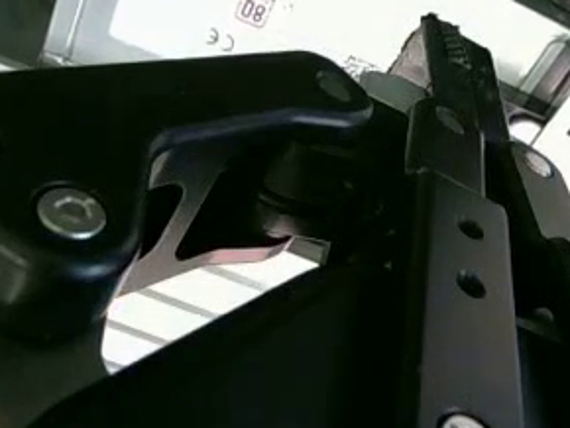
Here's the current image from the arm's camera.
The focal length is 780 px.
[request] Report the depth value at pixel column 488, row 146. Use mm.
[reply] Roughly 126mm.
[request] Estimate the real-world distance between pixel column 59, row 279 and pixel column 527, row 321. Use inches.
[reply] I get 2.2in.
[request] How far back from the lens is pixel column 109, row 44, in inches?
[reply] Somewhere near 9.0in.
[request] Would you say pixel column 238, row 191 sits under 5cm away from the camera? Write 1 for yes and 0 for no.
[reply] 0
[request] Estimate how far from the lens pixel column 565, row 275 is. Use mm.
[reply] 96mm from the camera.
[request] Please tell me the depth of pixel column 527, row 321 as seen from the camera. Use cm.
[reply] Its depth is about 9.8cm.
